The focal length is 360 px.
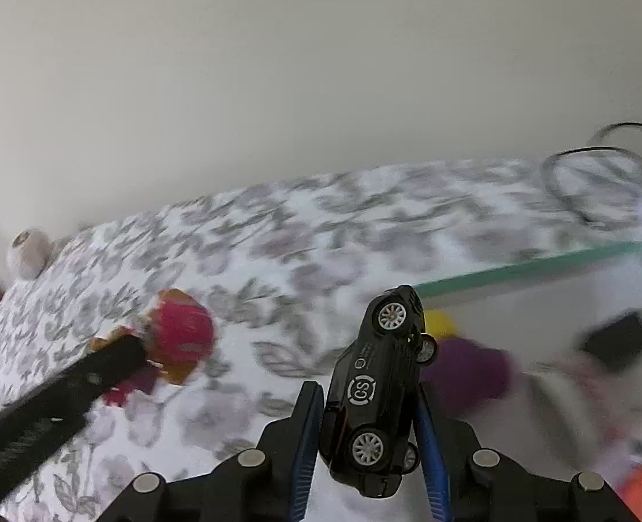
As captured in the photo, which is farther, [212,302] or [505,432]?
[212,302]

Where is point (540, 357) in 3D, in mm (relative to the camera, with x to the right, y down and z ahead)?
(153, 65, 207)

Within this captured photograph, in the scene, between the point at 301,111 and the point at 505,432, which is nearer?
the point at 505,432

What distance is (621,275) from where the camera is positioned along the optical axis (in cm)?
22.0

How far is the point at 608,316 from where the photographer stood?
8.07 inches

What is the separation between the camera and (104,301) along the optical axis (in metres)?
0.419

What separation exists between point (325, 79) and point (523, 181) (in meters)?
0.254

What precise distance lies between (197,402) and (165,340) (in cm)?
15.4

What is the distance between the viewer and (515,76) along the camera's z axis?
0.326 metres

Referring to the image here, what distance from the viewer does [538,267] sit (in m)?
0.233

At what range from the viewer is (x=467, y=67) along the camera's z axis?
33.7cm

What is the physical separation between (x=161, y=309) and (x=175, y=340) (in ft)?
0.059

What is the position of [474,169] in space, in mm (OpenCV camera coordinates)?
(170, -107, 366)

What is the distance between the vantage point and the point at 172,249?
1.433 ft

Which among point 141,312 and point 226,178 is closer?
point 141,312

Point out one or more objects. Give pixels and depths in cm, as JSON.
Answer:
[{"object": "white round emblem", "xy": [361, 390], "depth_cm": 10.2}]

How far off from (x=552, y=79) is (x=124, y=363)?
1.557 ft

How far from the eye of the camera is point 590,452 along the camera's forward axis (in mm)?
116
